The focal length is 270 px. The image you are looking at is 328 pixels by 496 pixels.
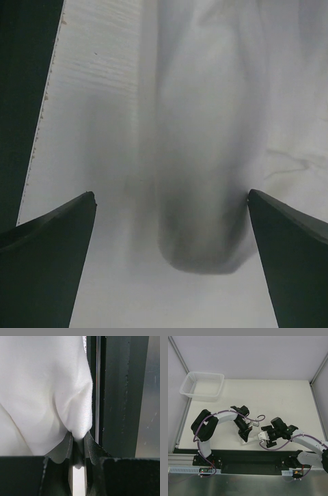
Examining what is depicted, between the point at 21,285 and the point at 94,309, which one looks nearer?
the point at 21,285

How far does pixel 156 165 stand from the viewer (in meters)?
0.181

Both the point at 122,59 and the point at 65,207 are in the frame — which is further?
the point at 122,59

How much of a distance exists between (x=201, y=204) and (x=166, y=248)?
0.153 feet

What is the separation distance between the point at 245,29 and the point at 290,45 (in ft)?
0.146

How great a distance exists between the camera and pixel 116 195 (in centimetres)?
17.9

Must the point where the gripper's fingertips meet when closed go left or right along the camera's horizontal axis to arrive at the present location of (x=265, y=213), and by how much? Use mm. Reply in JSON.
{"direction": "right", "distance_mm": 46}

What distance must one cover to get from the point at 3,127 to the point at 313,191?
23.4 centimetres

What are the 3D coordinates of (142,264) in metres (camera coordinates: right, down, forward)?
(-0.016, 0.073, 0.194)

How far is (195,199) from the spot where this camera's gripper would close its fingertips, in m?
0.035

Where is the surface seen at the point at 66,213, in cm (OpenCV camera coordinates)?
(-4.1, 2.1, 11.2)

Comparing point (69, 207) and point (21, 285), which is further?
point (69, 207)

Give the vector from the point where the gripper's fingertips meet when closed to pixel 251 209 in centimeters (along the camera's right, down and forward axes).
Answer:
(4.7, 0.7, -0.3)

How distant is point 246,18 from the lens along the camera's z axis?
167mm

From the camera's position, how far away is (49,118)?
16.0cm

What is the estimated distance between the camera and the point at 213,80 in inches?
6.46

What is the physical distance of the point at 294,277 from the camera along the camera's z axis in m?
0.094

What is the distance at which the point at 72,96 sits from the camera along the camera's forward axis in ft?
0.527

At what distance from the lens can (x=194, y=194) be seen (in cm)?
17.8

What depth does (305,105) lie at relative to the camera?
200 mm

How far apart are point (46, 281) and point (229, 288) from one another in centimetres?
17.0

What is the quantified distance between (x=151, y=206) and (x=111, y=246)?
40mm

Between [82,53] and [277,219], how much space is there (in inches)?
5.46

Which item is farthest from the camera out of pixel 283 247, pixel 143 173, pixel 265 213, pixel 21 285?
pixel 143 173

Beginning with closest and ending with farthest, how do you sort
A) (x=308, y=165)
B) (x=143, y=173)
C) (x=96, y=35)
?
(x=96, y=35) → (x=143, y=173) → (x=308, y=165)

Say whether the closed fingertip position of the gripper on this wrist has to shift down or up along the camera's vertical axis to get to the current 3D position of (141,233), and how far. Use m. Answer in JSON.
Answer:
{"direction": "down", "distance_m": 0.031}

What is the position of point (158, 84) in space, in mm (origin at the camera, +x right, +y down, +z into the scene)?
(-4, -51, 169)
